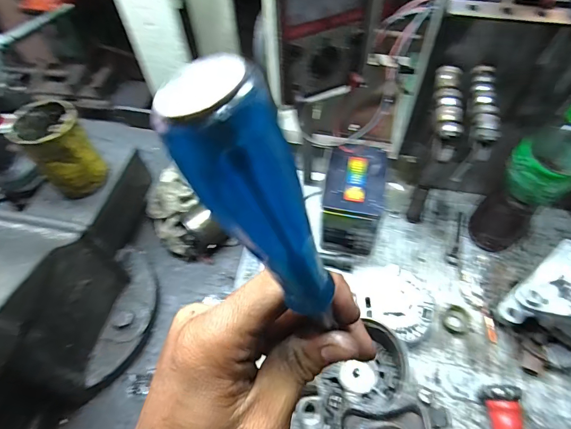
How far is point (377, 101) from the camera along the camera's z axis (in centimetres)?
131.2

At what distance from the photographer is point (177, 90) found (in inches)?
33.03

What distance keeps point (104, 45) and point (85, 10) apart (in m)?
0.088

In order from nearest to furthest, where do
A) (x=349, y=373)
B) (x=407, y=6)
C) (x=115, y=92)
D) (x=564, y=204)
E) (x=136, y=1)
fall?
(x=349, y=373), (x=407, y=6), (x=564, y=204), (x=136, y=1), (x=115, y=92)

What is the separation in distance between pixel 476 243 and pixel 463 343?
0.166 m

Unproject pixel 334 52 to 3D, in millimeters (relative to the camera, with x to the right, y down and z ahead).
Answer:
(57, -186, 431)

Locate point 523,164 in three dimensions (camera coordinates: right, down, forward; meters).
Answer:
(0.301, -0.063, 0.465)

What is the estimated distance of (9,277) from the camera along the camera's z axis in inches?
14.87

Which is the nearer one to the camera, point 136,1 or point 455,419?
point 455,419

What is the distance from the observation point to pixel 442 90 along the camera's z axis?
0.435 m

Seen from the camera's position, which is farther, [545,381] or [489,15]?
[545,381]

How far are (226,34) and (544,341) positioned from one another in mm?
1028

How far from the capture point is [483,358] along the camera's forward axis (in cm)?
52.8

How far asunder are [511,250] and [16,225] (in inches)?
28.51

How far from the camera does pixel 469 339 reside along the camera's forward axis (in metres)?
0.538

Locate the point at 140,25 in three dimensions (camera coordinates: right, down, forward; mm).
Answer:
(-286, -375, 759)

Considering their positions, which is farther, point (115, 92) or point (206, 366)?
point (115, 92)

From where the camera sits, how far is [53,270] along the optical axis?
0.429 meters

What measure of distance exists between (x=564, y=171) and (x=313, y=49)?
1.168 feet

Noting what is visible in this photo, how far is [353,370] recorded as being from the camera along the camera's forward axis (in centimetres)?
36.1

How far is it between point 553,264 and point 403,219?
234 millimetres

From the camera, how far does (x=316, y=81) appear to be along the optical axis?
45.5 cm

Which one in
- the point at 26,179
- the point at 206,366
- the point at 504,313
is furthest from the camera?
the point at 26,179
